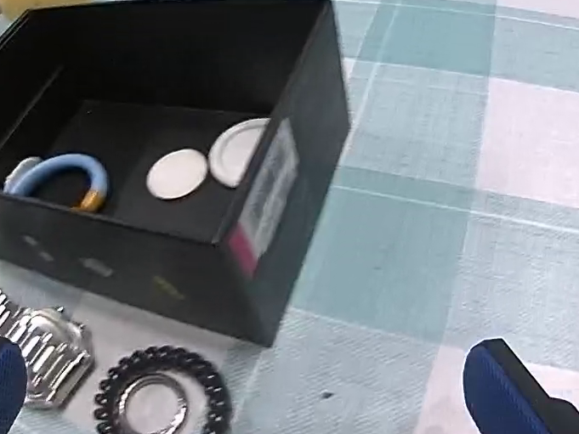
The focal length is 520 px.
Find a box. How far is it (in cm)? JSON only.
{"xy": [126, 82], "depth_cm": 27.9}
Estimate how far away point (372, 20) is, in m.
0.295
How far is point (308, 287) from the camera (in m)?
0.199
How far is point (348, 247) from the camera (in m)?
0.205
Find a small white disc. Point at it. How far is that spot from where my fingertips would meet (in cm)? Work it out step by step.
Where the fingertips would meet: pixel (252, 334), depth ~ 12.9 cm
Small white disc: pixel (182, 171), depth ~ 24.7 cm
Ahead = object depth - fingertip depth = 24.7 - 12.9 = 11.8 cm
Right of the fingertips ~ -3.2 cm
Down from the fingertips ~ -4.6 cm
Total distance = sqrt(ahead**2 + right**2 + down**2) = sqrt(11.8**2 + (-3.2)**2 + (-4.6)**2) = 13.1 cm
